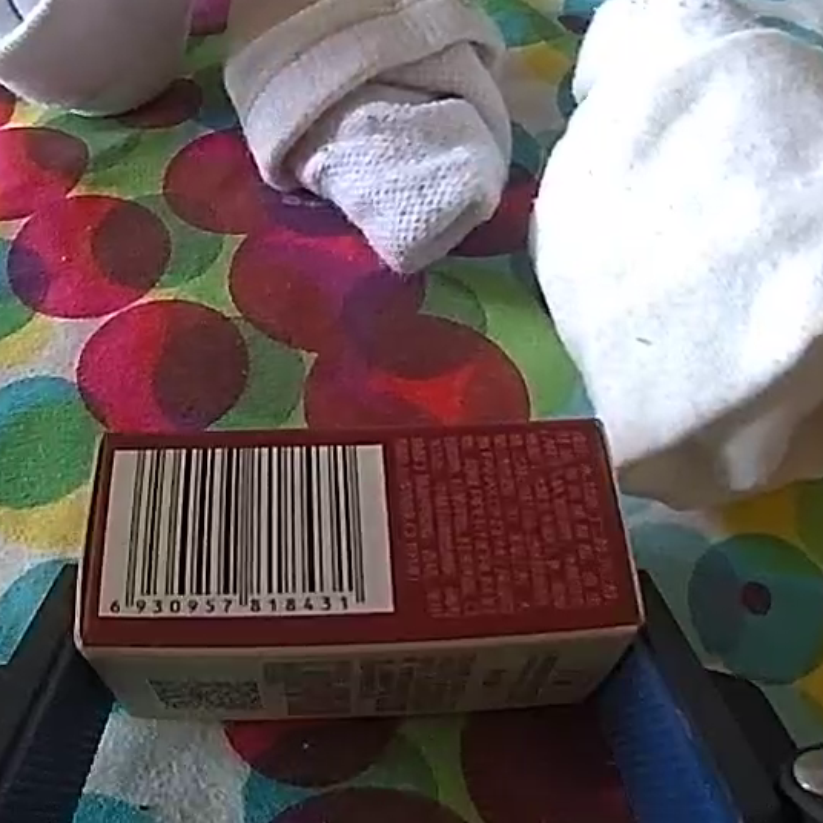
After a horizontal flip of this frame, like a selfie preview, where would the barcode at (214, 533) appear: right or left?
right
For the barcode to come late in a sideways sweep across the picture, which side should the sweep start on, left or right?
right
